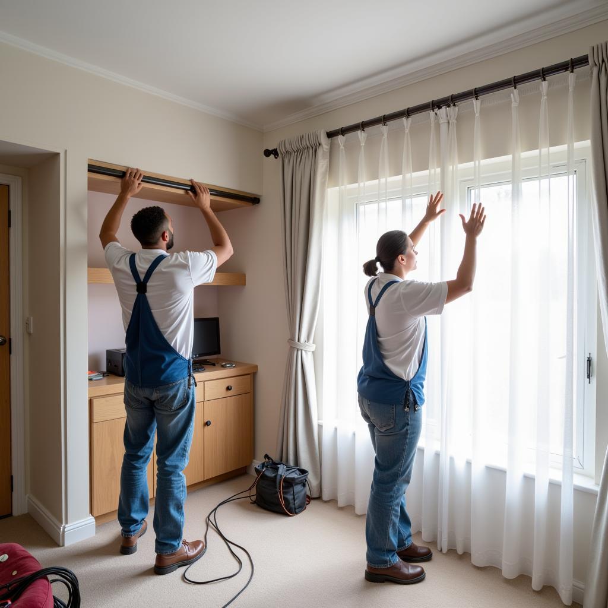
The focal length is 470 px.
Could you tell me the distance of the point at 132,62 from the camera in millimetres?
2660

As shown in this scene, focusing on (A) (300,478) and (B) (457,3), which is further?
(A) (300,478)

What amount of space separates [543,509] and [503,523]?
0.29 meters

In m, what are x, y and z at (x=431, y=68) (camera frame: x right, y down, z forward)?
(0.72, -1.32, 2.65)

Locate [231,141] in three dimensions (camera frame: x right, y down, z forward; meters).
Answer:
(-0.52, -1.18, 3.45)

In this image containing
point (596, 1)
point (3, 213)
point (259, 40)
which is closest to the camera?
point (596, 1)

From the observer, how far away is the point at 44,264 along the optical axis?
2758mm

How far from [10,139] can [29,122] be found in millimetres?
139

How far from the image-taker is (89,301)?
10.6 feet

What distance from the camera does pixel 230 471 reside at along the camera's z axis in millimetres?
3543

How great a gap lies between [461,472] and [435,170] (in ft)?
5.40

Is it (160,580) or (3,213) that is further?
(3,213)

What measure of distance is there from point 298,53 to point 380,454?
2129 mm

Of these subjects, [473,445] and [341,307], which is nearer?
[473,445]

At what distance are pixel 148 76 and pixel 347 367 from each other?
216 centimetres

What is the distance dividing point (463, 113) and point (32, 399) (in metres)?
3.03

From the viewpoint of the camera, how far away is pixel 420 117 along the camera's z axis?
2.69 metres

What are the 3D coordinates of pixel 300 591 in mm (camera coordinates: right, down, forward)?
(-15, 1335, 2199)

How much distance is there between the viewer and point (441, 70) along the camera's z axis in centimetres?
263

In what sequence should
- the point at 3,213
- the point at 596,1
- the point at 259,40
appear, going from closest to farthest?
the point at 596,1 < the point at 259,40 < the point at 3,213

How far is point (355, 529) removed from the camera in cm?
280

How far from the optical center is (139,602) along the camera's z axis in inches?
83.1

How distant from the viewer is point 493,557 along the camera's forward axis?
2432 mm
